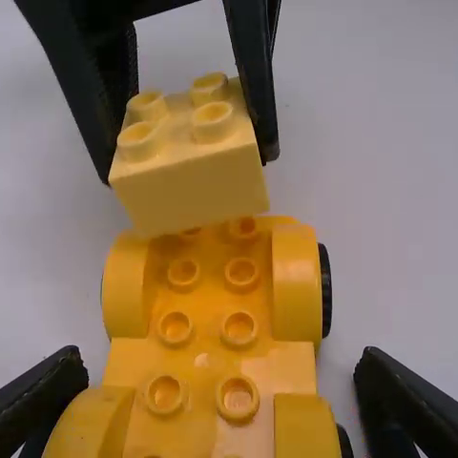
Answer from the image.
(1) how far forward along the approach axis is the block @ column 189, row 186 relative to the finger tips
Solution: 0.008 m.
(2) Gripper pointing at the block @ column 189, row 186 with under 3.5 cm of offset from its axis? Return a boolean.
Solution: False
